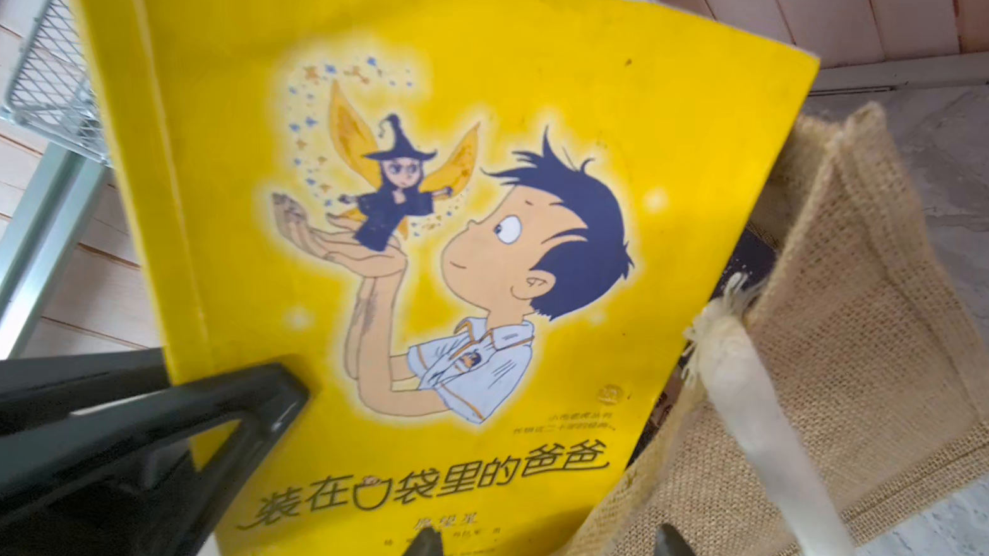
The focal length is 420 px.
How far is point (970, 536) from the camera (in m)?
0.217
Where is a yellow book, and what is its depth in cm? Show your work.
Location: (445, 158)
Opposite edges: (148, 277), (765, 177)
Span in the image = sqrt((765 - 148)^2 + (277 - 177)^2) = 625 px
True span ≈ 16.0 cm
Depth = focal length * true span / span in the image = 420 * 16.0 / 625 = 10.8 cm
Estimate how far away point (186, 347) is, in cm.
10.2
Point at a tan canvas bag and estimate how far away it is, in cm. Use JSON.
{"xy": [866, 339], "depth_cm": 13.8}
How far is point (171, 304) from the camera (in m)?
0.098
